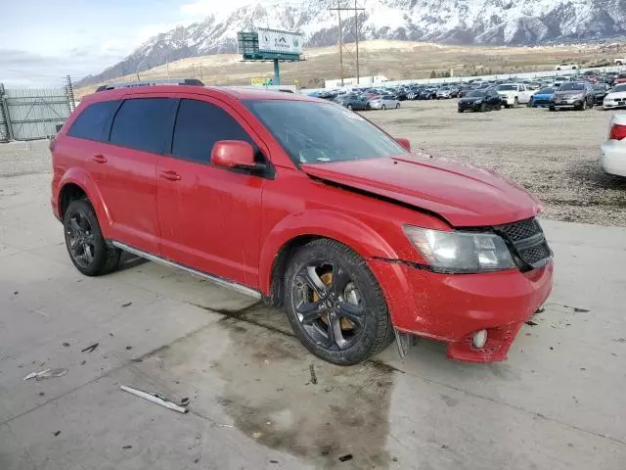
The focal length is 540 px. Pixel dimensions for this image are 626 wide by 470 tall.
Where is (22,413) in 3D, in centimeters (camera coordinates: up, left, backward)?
(-98, 160, -299)

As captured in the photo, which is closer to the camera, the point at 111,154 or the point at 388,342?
the point at 388,342

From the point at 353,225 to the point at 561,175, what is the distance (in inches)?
312

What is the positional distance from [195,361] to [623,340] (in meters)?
2.85

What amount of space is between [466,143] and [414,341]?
532 inches

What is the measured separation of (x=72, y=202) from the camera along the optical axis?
17.2ft

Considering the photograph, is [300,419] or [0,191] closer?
[300,419]

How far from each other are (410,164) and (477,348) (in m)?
1.37

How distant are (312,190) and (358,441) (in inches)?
57.2

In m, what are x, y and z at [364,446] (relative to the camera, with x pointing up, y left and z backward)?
(-1.04, -0.25, -2.67)

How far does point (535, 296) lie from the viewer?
3.03 m

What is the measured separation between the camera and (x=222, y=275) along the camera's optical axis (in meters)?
3.89

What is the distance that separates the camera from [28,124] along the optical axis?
29234 mm

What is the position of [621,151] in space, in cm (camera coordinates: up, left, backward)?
(116, -427, -753)

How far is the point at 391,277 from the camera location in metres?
2.98

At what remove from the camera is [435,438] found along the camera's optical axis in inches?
107

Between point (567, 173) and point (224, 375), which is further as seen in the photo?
point (567, 173)

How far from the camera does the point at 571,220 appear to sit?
6699 millimetres

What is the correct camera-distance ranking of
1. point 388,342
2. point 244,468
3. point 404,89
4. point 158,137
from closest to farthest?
point 244,468
point 388,342
point 158,137
point 404,89

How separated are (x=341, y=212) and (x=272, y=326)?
127cm

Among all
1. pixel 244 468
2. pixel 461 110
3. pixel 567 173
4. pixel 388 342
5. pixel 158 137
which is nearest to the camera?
pixel 244 468

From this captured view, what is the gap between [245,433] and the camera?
279cm

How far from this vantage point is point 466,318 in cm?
288
